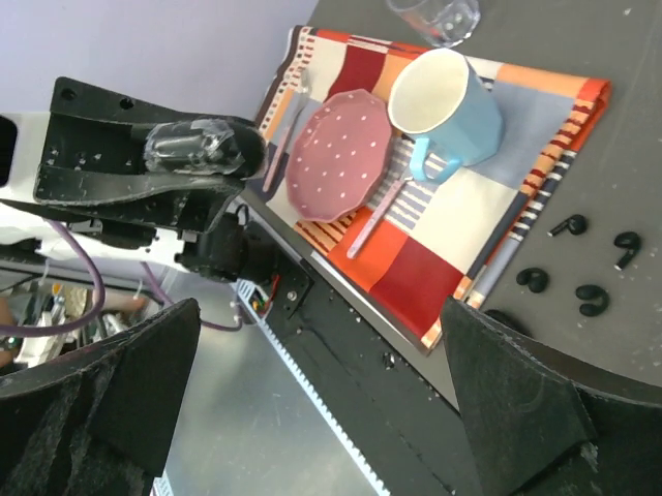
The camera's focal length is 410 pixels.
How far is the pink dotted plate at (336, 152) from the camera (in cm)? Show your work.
Real size ≈ 19.3 cm
Edges: (301, 215), (379, 98)
Size in the image = √((379 − 301)² + (215 − 98)²) = 141 px
Depth = focal length × real size ÷ size in the image = 410 × 19.3 ÷ 141 = 56.1 cm
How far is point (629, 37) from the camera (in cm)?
36.5
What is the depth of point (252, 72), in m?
0.762
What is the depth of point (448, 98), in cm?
40.4
